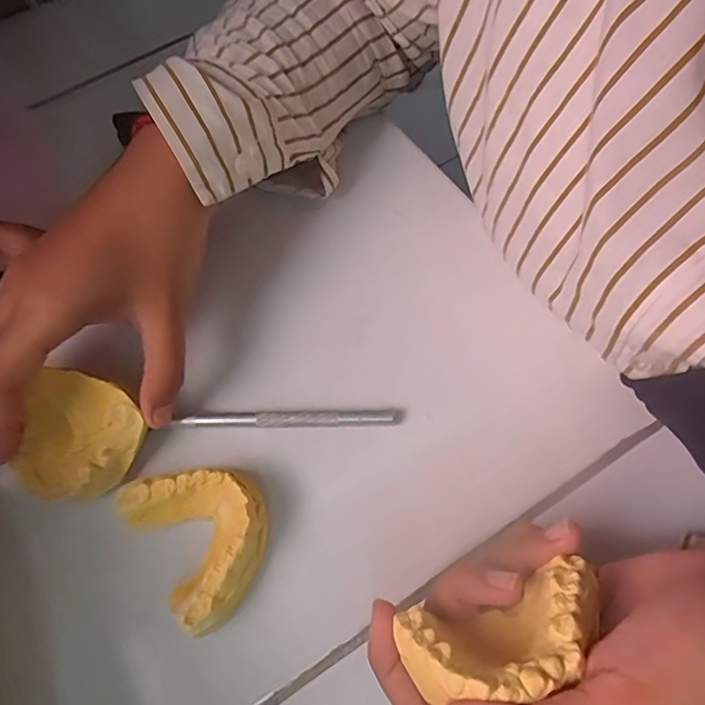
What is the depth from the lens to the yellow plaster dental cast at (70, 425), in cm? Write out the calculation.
Opposite edges: (91, 375), (50, 500)
Actual span parallel to the image plane ~ 6.0 cm
Span in pixels = sqrt((91 - 50)**2 + (500 - 375)**2) = 132 px
Focal length ~ 550 px
Depth = focal length * actual span / span in pixels = 550 * 6.0 / 132 = 25.0 cm
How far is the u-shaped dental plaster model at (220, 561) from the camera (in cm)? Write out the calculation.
Opposite edges: (134, 479), (214, 629)
Actual span parallel to the image plane ~ 7.3 cm
Span in pixels = sqrt((214 - 134)**2 + (629 - 479)**2) = 170 px
Depth = focal length * actual span / span in pixels = 550 * 7.3 / 170 = 23.6 cm
